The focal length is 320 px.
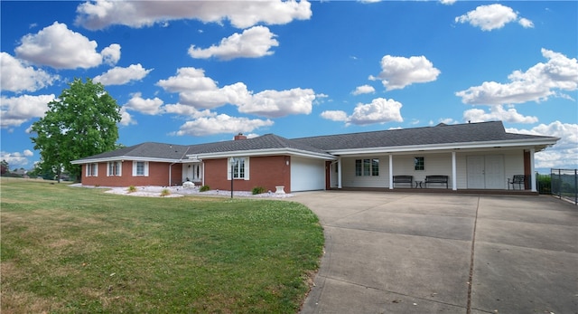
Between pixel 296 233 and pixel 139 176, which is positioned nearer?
pixel 296 233

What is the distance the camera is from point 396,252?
5.79 meters

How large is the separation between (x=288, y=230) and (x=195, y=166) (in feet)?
78.4

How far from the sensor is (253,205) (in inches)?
456

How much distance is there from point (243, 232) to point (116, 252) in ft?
8.24

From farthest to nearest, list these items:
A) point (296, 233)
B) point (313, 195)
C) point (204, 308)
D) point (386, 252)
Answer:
point (313, 195)
point (296, 233)
point (386, 252)
point (204, 308)

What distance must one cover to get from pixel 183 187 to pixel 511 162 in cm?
2214

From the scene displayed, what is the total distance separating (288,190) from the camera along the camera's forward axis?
18.4 metres

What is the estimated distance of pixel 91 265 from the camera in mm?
5316

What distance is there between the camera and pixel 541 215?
9492 mm

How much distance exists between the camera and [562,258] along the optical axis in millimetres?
5426

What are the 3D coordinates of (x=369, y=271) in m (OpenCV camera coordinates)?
(1.26, 1.77, 4.96)

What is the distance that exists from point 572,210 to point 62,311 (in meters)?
13.9

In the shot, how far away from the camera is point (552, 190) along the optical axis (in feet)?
54.9

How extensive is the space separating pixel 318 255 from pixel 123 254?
3507 millimetres

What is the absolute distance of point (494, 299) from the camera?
4008 mm

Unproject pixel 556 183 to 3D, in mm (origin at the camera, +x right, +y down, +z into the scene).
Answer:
(13255, 1296, 15734)

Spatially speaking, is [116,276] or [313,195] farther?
[313,195]

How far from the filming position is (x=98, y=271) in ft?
16.5

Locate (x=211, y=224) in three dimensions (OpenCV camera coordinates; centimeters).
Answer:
(-193, 170, 796)

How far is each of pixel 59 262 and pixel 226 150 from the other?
15.4 m

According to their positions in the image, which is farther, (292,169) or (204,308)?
(292,169)

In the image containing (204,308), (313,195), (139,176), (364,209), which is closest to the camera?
(204,308)
